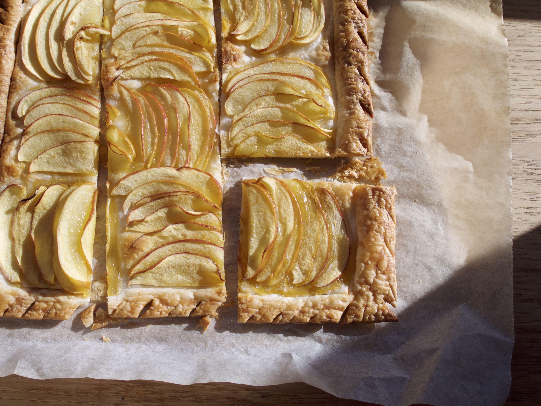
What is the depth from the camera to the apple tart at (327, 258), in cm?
38.5
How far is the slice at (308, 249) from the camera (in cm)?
38.5
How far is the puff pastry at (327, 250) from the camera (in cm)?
38.5
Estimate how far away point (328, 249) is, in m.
0.375
